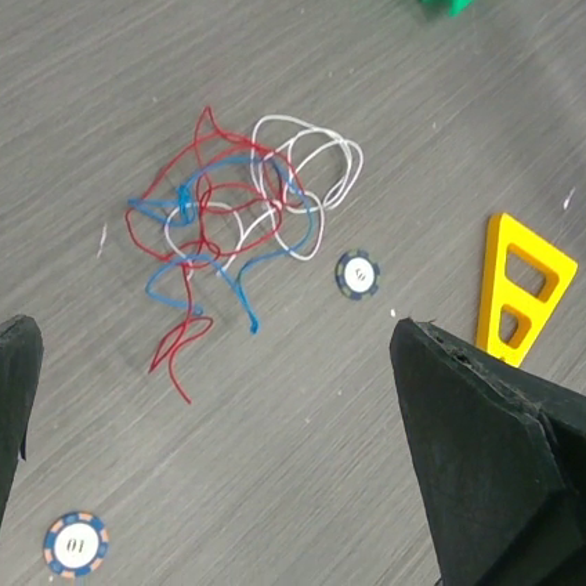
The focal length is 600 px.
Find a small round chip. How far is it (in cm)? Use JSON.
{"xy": [75, 538], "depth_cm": 38.6}
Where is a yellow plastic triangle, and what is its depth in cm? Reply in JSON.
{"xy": [506, 299], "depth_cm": 51.7}
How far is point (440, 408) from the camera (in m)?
0.12
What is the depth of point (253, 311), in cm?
45.1
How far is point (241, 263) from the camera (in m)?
0.45
